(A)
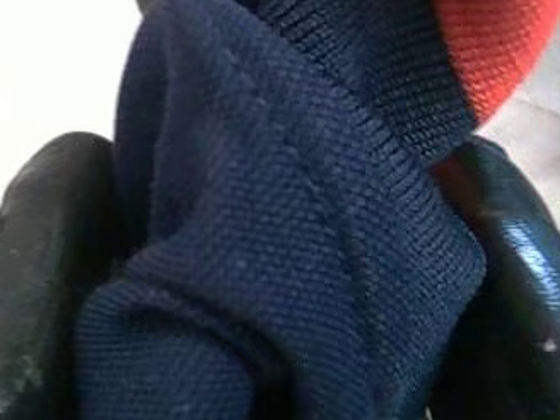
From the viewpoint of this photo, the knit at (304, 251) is 2.2 inches away.
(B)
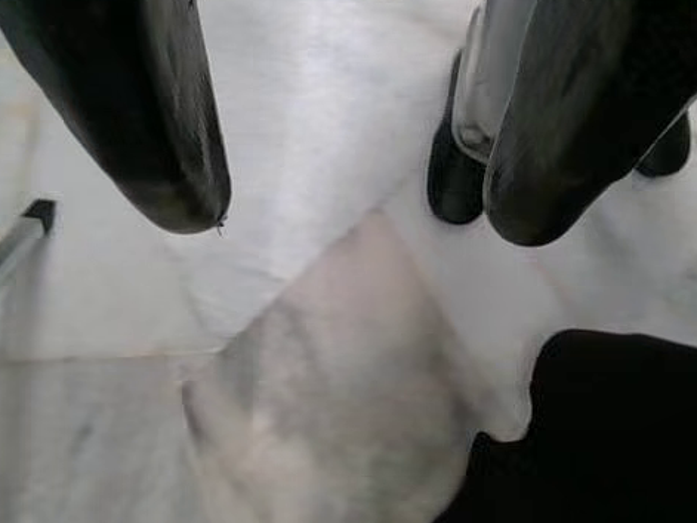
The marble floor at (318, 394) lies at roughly 24.8 inches from the camera.
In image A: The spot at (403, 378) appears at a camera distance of 2.6 inches.
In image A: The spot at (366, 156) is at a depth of 2.3 inches.
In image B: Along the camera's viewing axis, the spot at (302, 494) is 24.7 inches out.
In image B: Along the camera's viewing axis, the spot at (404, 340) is 24.8 inches out.
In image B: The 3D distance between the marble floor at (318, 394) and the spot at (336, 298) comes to 4.1 inches.
